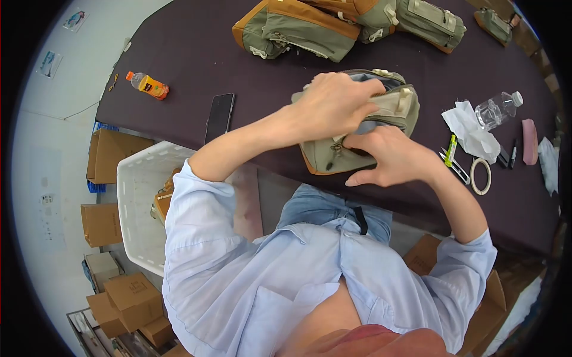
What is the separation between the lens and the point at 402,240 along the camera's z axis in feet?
3.402

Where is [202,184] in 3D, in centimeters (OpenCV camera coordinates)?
(-13.9, 1.2, 25.4)

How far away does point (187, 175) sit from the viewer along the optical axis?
25.1 cm

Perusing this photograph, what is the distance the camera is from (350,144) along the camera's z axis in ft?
0.798

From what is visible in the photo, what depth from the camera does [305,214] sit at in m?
0.540

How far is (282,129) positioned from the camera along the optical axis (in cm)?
20.2

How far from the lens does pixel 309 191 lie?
58.4 centimetres

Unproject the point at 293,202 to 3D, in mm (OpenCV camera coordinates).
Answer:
(-2, 81, 582)

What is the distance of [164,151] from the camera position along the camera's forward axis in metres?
0.701

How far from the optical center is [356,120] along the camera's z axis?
7.99 inches

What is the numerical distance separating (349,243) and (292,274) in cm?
10.9

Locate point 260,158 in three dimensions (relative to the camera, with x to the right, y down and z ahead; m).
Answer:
(-0.112, -0.063, 0.616)

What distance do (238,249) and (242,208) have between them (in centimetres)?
68.9

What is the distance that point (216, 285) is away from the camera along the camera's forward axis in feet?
0.545
